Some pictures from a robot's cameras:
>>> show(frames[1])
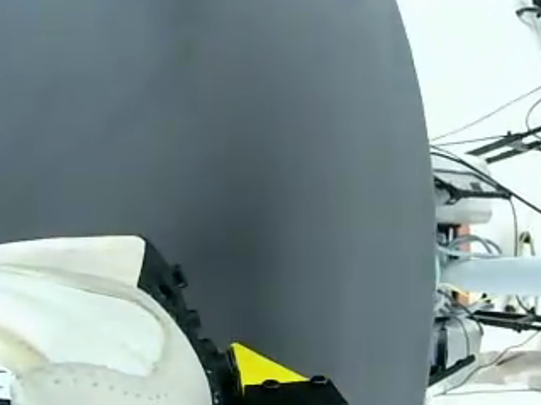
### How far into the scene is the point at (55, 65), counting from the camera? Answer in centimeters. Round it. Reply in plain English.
By my estimate, the point at (55, 65) is 34 centimetres from the camera.

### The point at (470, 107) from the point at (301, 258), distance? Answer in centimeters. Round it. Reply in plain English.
A string stretched from the point at (470, 107) to the point at (301, 258) would measure 165 centimetres.

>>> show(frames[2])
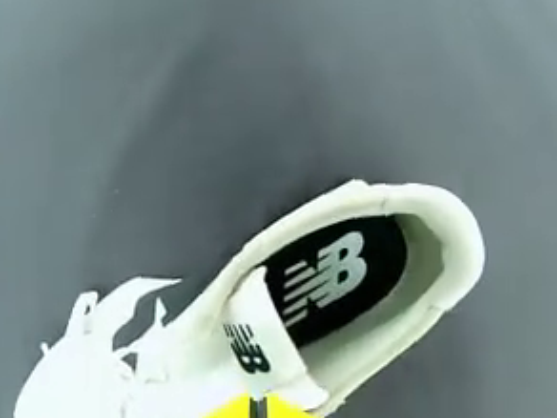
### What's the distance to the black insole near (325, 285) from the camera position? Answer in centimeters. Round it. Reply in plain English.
The picture puts the black insole near (325, 285) at a depth of 21 centimetres.

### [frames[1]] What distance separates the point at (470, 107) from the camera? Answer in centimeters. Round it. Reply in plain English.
The distance from the camera to the point at (470, 107) is 158 centimetres.

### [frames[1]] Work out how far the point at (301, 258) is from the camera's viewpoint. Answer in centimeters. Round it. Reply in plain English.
Looking through the camera, the point at (301, 258) is about 39 centimetres away.

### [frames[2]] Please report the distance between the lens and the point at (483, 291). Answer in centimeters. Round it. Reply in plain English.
By my estimate, the point at (483, 291) is 25 centimetres from the camera.

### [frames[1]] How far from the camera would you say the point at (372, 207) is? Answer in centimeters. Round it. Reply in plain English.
The distance between the camera and the point at (372, 207) comes out to 43 centimetres.

